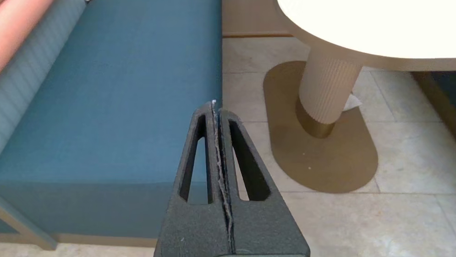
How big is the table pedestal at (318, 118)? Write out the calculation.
Physical size ≈ 46.0 cm
Endpoints: (308, 61), (331, 192)
Size in pixels = √((331 − 308)² + (192 − 61)²) = 133 px
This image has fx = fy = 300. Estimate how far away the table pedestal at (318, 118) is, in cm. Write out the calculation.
Distance = focal length × physical size ÷ size in pixels = 300 × 46.0 ÷ 133 = 103.8 cm
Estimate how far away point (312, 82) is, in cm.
103.0
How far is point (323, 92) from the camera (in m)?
1.007
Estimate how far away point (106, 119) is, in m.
0.691
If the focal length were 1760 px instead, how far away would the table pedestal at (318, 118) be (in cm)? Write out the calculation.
Distance = focal length × physical size ÷ size in pixels = 1760 × 46.0 ÷ 133 = 608.7 cm
